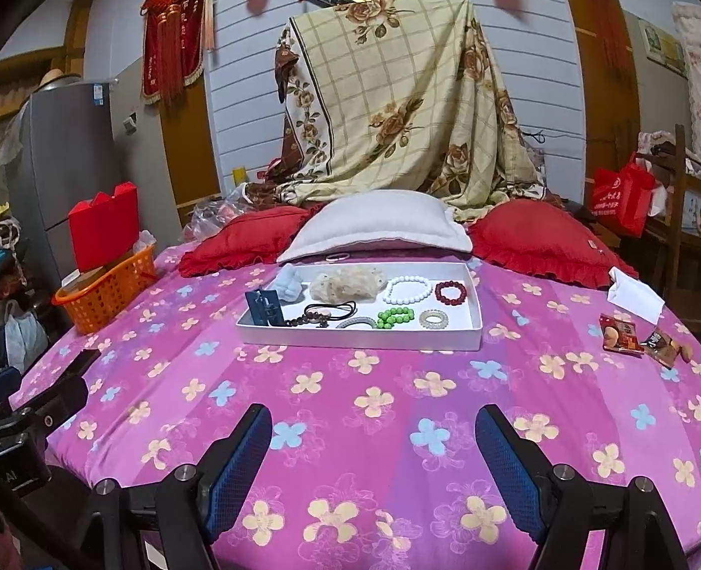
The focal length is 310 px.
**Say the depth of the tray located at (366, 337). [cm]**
37.5 centimeters.

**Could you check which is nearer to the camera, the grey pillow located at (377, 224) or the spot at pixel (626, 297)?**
The spot at pixel (626, 297).

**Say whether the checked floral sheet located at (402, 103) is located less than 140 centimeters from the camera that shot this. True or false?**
True.

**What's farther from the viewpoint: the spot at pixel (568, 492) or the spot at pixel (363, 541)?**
The spot at pixel (363, 541).

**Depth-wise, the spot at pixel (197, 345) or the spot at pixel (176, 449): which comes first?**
The spot at pixel (176, 449).

